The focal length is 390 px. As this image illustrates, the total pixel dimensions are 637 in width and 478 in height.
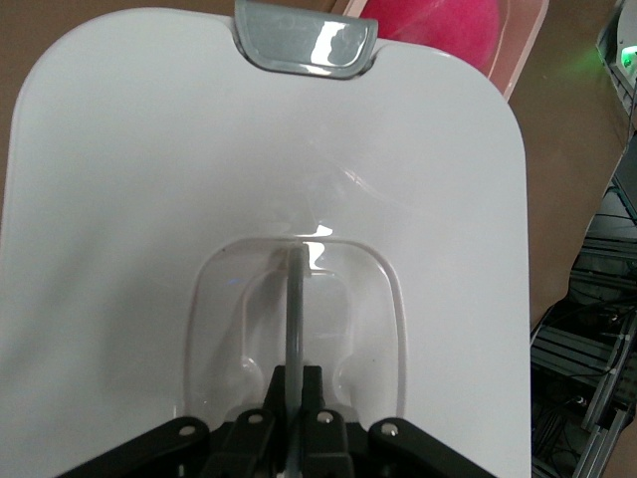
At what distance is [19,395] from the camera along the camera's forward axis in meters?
0.15

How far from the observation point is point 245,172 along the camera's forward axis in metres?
0.18

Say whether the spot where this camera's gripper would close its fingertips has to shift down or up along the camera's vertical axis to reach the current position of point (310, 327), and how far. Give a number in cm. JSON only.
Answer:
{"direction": "up", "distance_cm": 2.2}

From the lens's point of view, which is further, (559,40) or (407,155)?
(559,40)

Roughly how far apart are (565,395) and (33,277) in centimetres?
140.1

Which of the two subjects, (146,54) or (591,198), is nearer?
(146,54)

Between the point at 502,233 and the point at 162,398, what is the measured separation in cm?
18.4

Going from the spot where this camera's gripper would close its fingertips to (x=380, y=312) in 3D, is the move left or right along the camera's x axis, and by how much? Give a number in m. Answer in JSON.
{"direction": "right", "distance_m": 0.040}

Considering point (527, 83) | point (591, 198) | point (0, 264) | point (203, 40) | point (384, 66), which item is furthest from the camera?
point (591, 198)

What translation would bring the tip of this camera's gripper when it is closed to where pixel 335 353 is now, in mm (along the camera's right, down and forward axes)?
(17, -9, 24)

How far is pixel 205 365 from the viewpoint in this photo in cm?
17.5

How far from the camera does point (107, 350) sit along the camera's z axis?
164mm

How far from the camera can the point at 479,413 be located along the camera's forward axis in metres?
0.19

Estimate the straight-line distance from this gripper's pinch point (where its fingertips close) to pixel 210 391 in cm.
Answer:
4.2

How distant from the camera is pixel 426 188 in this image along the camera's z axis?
7.88 inches

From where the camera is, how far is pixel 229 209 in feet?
0.59

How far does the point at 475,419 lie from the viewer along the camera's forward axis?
193 millimetres

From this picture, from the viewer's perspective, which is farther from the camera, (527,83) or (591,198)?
(591,198)

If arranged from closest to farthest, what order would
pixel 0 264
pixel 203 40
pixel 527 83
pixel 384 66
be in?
pixel 0 264
pixel 203 40
pixel 384 66
pixel 527 83

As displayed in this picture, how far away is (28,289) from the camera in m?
0.15

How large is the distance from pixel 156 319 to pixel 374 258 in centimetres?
10.6

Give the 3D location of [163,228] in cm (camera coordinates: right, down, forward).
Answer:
(-7.1, -0.7, 17.2)

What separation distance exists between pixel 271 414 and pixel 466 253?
0.13 m

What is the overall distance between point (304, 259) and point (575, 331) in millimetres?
1358

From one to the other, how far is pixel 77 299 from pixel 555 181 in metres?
0.86

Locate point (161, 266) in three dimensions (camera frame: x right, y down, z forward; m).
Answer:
(-0.071, 0.010, 0.172)

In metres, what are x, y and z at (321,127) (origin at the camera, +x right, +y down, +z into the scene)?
(0.000, -0.056, 0.188)
